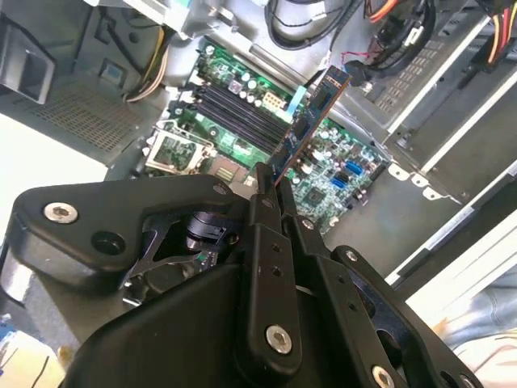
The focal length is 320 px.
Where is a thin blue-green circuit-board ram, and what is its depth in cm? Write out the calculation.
Location: (312, 125)
Edges: (273, 170), (342, 71)
Size in the image = √((342 − 273)² + (170 − 71)²) = 121 px
Actual size ≈ 5.4 cm
Depth = focal length × actual size / size in the image = 320 × 5.4 / 121 = 14.3 cm
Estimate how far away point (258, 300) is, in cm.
7.0
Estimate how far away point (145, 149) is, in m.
0.338
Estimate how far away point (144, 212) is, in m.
0.083
